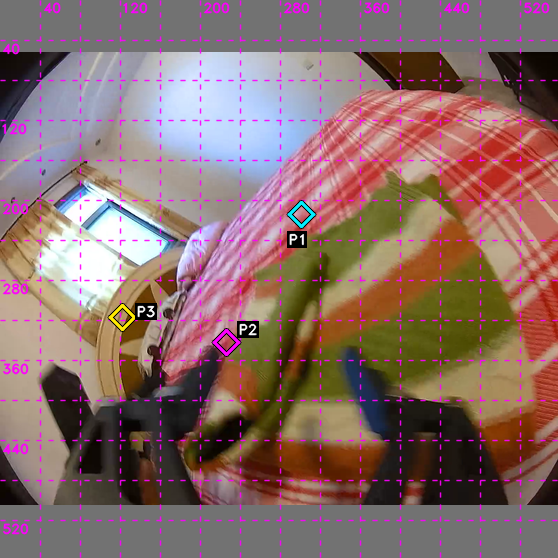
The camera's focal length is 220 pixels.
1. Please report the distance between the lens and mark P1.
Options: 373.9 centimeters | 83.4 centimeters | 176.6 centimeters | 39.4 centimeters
39.4 centimeters
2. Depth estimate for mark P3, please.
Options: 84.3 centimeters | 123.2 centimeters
123.2 centimeters
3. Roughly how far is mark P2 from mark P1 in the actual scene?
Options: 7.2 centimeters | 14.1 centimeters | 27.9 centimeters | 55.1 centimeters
27.9 centimeters
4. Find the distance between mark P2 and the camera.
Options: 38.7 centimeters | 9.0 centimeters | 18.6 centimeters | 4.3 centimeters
38.7 centimeters
